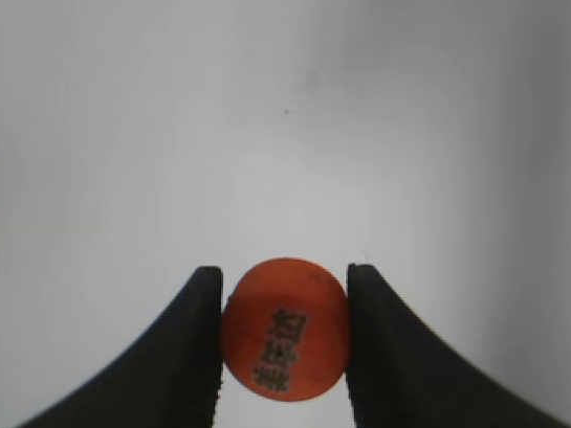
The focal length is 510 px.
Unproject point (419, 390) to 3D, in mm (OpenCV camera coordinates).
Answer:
(18, 24, 72)

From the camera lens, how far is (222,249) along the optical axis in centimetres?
26.0

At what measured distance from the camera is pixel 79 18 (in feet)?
0.780

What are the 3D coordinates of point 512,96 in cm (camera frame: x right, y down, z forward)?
(9.6, -5.0, 21.7)

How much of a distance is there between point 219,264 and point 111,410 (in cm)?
19.5

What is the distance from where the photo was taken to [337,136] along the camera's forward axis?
0.234m

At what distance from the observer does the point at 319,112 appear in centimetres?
23.2

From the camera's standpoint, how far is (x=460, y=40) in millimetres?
214

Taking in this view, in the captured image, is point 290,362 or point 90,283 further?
point 90,283

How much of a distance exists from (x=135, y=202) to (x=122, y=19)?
0.286 ft

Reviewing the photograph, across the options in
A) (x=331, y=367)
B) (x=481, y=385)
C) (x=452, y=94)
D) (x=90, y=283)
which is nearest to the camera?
(x=481, y=385)

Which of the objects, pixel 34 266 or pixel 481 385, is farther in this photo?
pixel 34 266

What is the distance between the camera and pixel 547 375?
249 millimetres

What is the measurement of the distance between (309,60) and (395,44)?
38 millimetres

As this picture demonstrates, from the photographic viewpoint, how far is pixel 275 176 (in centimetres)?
24.4

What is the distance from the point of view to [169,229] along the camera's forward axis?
10.31 inches

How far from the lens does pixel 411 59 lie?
219mm

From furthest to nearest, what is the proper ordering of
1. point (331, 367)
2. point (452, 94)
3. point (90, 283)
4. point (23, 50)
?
1. point (90, 283)
2. point (23, 50)
3. point (452, 94)
4. point (331, 367)

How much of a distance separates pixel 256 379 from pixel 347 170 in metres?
0.142

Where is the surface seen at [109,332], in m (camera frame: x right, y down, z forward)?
(-0.096, 0.065, 0.286)

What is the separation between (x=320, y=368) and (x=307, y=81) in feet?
0.499

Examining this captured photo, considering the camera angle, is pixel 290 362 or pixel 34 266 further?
pixel 34 266

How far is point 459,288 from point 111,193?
17.7 centimetres
